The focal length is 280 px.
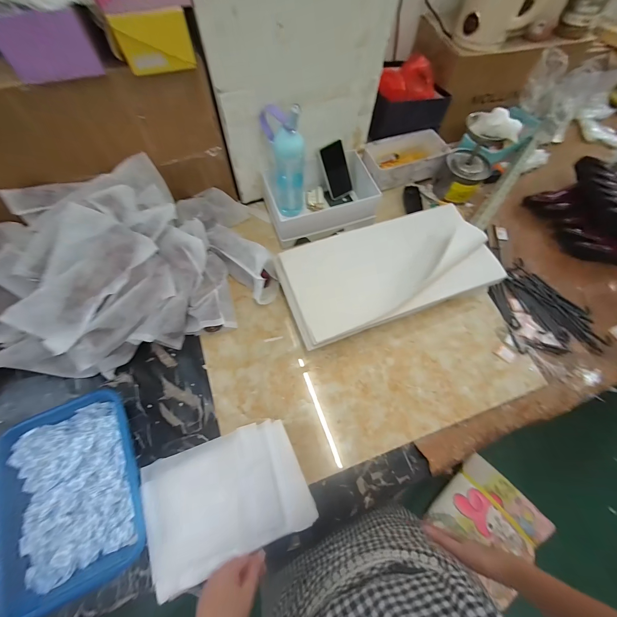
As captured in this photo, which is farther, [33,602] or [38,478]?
[38,478]

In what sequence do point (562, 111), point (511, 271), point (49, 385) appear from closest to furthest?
point (49, 385), point (511, 271), point (562, 111)

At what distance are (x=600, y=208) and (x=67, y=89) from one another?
137.6 centimetres

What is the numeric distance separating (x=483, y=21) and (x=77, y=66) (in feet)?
3.262

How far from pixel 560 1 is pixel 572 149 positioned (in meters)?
0.481

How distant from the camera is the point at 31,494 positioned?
57.9 cm

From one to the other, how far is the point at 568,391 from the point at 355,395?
54.7 centimetres

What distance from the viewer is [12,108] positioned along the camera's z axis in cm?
50.0

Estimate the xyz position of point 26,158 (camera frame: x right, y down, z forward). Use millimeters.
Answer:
(-664, -354, 653)

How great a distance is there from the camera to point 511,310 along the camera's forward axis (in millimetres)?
783

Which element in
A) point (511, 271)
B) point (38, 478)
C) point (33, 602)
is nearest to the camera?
point (33, 602)

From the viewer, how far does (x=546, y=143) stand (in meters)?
1.076

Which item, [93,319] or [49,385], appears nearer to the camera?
[93,319]

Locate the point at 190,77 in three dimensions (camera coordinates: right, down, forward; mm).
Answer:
(-239, -470, 564)

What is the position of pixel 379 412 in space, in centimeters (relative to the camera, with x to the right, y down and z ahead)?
(16.9, 24.9, 66.5)

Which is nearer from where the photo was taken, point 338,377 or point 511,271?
point 338,377

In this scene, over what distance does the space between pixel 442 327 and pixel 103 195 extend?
34.52 inches

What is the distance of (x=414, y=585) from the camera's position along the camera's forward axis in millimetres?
265

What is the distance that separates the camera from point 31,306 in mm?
585

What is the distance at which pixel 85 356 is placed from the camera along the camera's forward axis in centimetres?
63.5

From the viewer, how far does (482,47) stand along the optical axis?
2.629 ft

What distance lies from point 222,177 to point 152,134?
19.2 centimetres

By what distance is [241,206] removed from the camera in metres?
0.827
